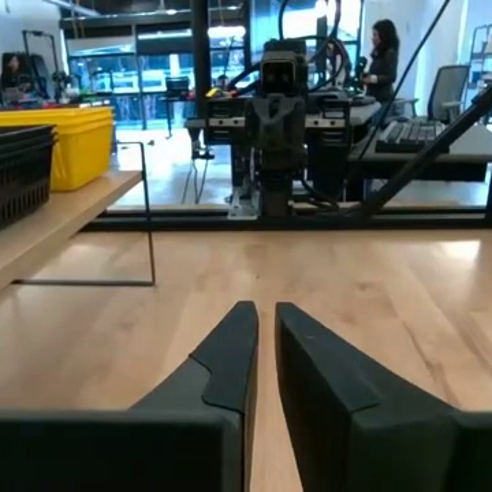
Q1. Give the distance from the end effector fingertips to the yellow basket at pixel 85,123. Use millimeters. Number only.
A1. 382

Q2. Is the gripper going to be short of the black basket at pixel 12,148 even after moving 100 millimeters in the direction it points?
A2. Yes

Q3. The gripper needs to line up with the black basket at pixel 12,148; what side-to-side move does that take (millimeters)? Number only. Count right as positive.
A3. -158

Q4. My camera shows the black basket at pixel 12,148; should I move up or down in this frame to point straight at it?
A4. up

